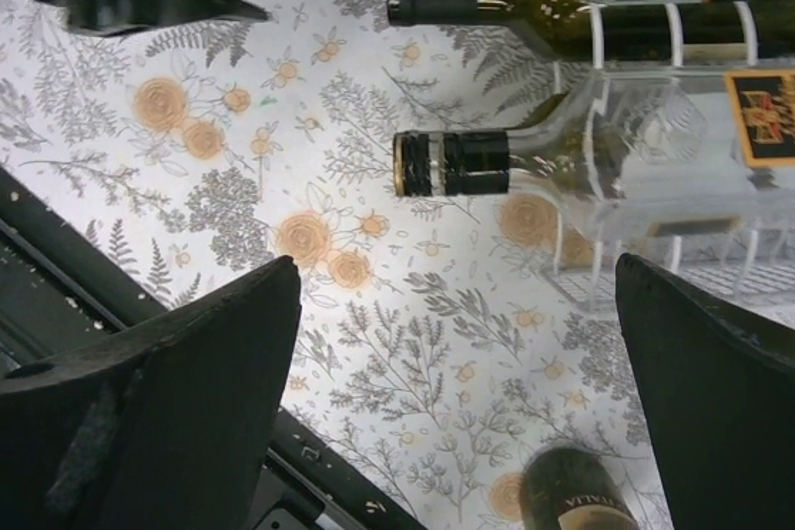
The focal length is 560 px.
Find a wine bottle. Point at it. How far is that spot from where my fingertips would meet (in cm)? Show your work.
Where the fingertips would meet: at (454, 269), depth ≈ 14.9 cm
Wine bottle: at (567, 493), depth ≈ 37.0 cm
Forward = object depth − fingertip depth = 37.0 − 14.9 = 22.1 cm
Right of the fingertips ≈ 7.3 cm
Down from the fingertips ≈ 17.9 cm
Distance = √(forward² + right² + down²) = √(22.1² + 7.3² + 17.9²) = 29.4 cm
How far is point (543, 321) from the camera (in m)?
0.434
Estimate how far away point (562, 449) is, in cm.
43.6
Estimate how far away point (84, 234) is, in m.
0.418
